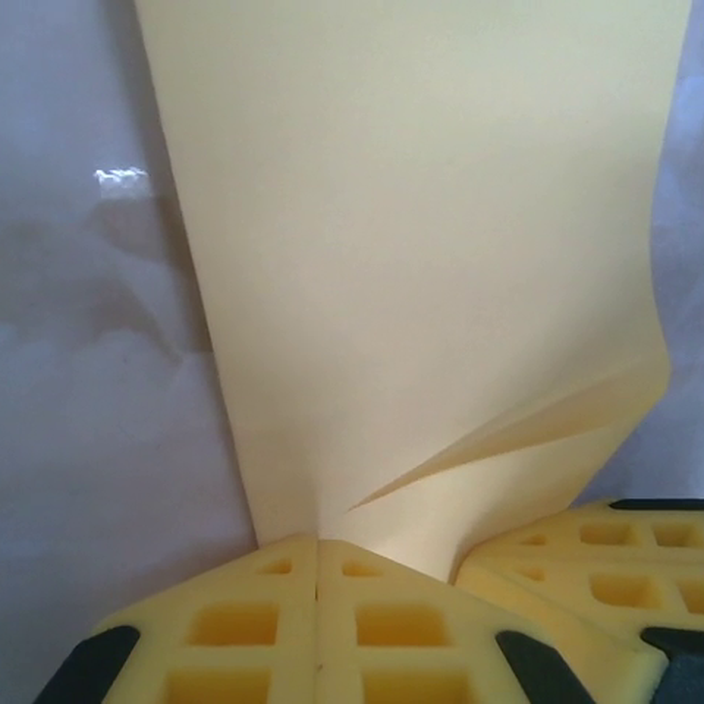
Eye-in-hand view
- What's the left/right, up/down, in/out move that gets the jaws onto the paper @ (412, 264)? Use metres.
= right 0.014, up 0.046, forward 0.017
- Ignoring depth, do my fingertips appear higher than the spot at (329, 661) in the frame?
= yes
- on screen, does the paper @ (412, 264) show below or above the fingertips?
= above
